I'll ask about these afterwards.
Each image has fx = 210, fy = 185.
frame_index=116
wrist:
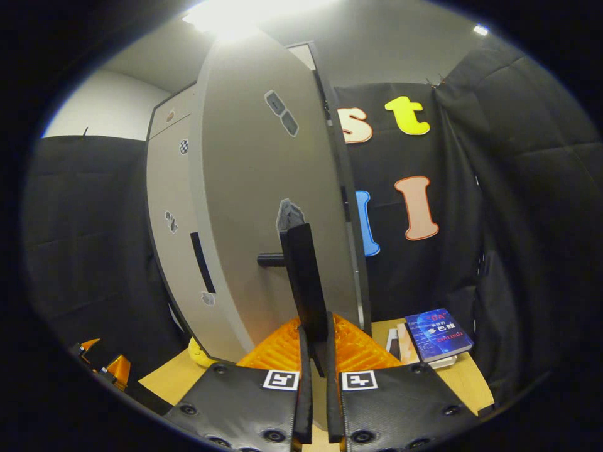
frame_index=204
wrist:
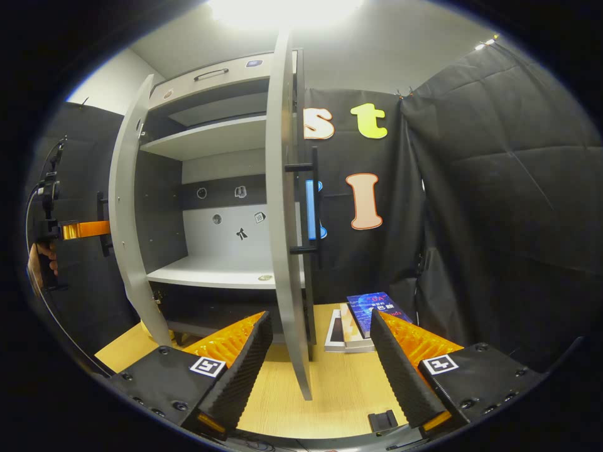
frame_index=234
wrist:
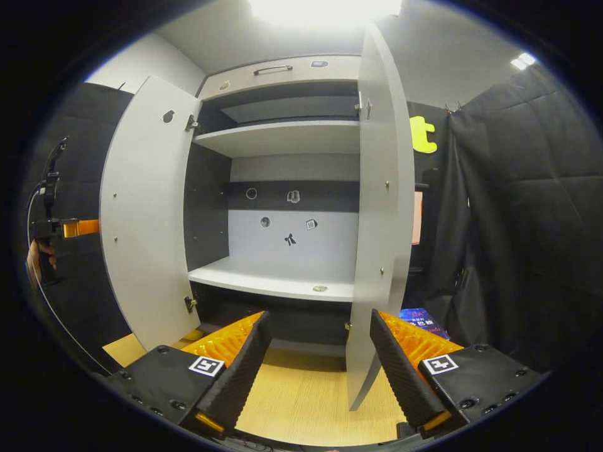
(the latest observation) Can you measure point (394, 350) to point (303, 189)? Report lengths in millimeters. approx. 627 mm
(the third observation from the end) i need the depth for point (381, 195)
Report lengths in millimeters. approx. 803 mm
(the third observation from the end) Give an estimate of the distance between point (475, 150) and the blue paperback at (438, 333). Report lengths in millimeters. approx. 831 mm
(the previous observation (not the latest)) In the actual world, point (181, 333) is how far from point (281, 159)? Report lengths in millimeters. approx. 714 mm
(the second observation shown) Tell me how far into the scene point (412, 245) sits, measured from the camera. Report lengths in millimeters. approx. 922 mm
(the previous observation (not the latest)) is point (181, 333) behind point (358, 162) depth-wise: no
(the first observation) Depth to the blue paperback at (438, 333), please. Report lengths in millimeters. approx. 429 mm
